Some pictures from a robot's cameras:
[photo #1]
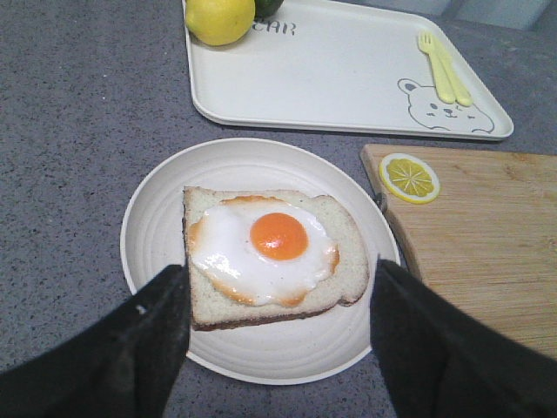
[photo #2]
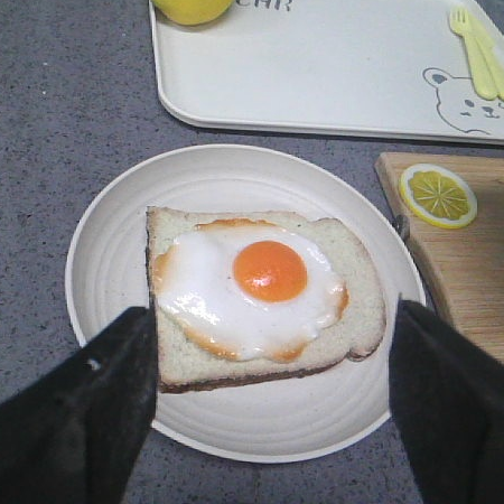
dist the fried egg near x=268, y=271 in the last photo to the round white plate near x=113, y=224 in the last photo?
About 9.5 cm
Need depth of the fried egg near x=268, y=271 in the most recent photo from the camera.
About 30.0 cm
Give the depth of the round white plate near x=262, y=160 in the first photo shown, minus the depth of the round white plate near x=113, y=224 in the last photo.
5.0 cm
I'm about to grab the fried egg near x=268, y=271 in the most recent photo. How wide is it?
About 8.8 cm
